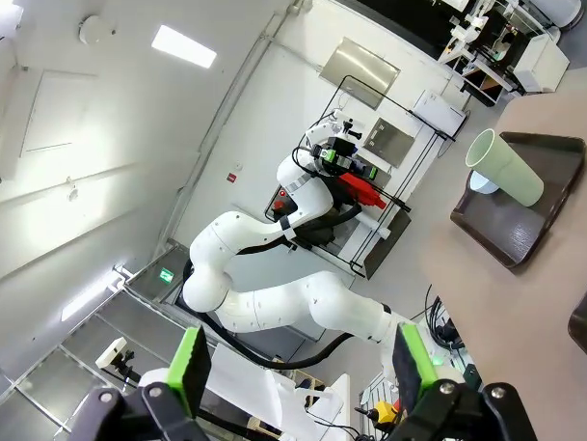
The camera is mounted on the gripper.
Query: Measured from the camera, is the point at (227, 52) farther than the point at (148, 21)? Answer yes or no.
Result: yes
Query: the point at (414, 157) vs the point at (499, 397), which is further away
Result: point at (414, 157)
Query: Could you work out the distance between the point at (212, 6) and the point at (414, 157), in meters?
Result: 2.86
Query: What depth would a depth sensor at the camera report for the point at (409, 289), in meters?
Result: 2.85
